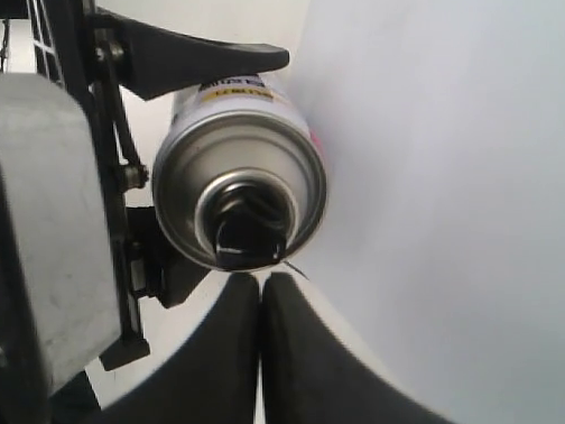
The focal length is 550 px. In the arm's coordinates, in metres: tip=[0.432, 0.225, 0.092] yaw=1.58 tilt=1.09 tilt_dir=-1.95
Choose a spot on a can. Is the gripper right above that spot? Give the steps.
Can: at (239, 184)
Where the gripper would land: (548, 297)
Offset right in the picture: about -0.028 m
Offset up in the picture: about 0.033 m
Picture right, in the arm's axes = (cos(yaw), sin(yaw)) = (cos(1.58), sin(1.58)) = (-0.009, 1.000)
Picture up, in the arm's axes = (-sin(yaw), cos(yaw)) = (-1.000, -0.009)
Move = offset right * picture right + offset up * picture up = -0.028 * (-0.009, 1.000) + 0.033 * (-1.000, -0.009) = (-0.033, -0.028) m
Goal = tip + move = (0.432, 0.225) + (-0.033, -0.028) = (0.399, 0.197) m
Length of the move = sqrt((-0.033)^2 + (-0.028)^2) = 0.043 m
Lined up (within 0.02 m)? 0.043 >= 0.02, so no
